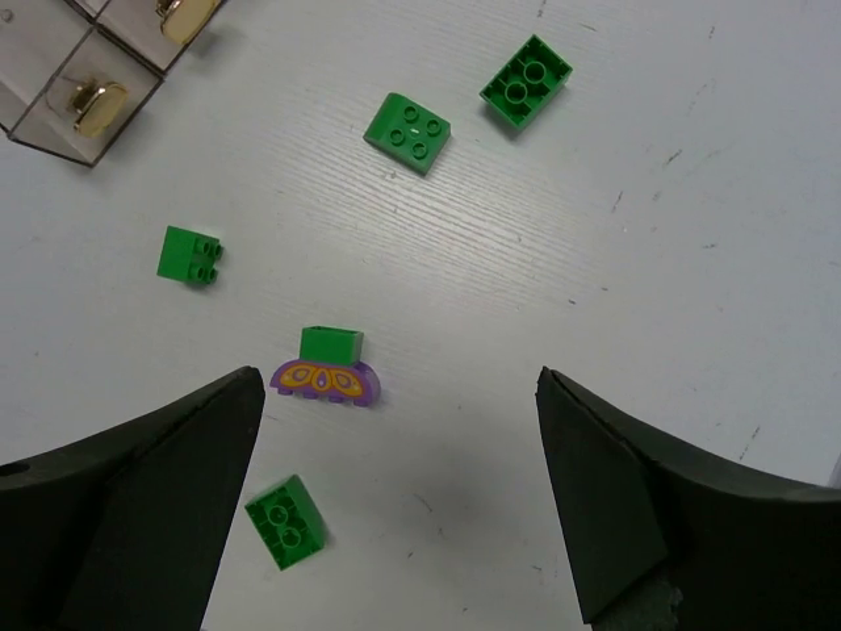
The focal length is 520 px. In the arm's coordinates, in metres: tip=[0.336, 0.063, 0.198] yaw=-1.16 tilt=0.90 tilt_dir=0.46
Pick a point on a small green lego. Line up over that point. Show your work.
Small green lego: pixel (287, 519)
Where the gripper would land: (429, 351)
Error right in the image ≈ -0.087 m
Error up in the image ≈ -0.106 m
Image right, in the arm's axes = (cos(yaw), sin(yaw)) = (cos(-1.16), sin(-1.16)) = (0.399, -0.917)
Image up, in the arm's axes = (-sin(yaw), cos(yaw)) = (0.917, 0.399)
Move = error right * image right + error up * image up = -0.087 * (0.399, -0.917) + (-0.106) * (0.917, 0.399) = (-0.132, 0.037) m
New position = tip + move = (0.336, 0.063) + (-0.132, 0.037) = (0.204, 0.100) m
Length of the move = sqrt((-0.132)^2 + 0.037^2) = 0.137 m
Already lined up (within 0.02 m)? 0.137 >= 0.02, so no
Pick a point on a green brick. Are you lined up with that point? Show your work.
Green brick: pixel (404, 130)
Where the gripper would land: (429, 351)
Error right in the image ≈ -0.015 m
Error up in the image ≈ 0.134 m
Image right, in the arm's axes = (cos(yaw), sin(yaw)) = (cos(-1.16), sin(-1.16)) = (0.399, -0.917)
Image up, in the arm's axes = (-sin(yaw), cos(yaw)) = (0.917, 0.399)
Move = error right * image right + error up * image up = -0.015 * (0.399, -0.917) + 0.134 * (0.917, 0.399) = (0.117, 0.067) m
New position = tip + move = (0.336, 0.063) + (0.117, 0.067) = (0.453, 0.130) m
Length of the move = sqrt(0.117^2 + 0.067^2) = 0.135 m
Lined up (within 0.02 m)? 0.135 >= 0.02, so no
